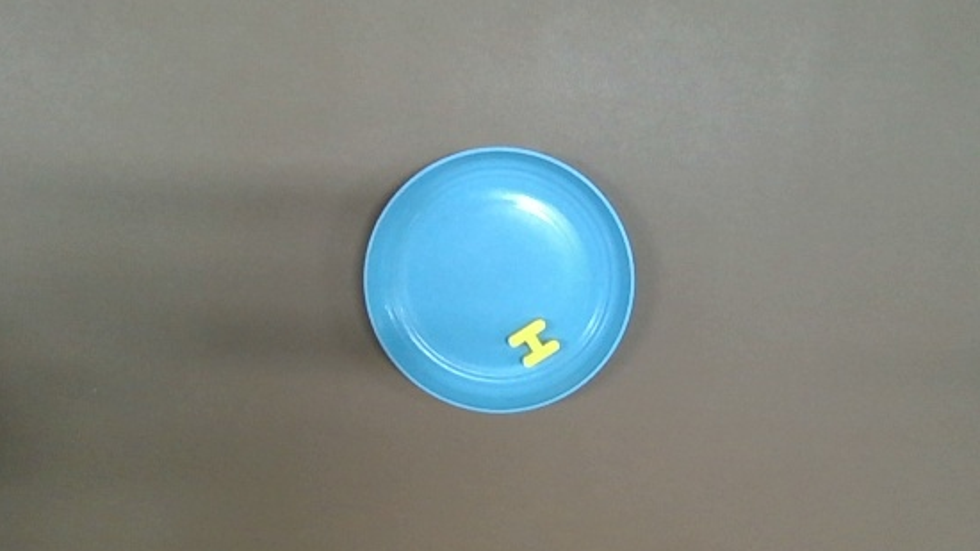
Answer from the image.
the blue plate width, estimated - 19.7 cm
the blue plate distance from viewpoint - 51.7 cm
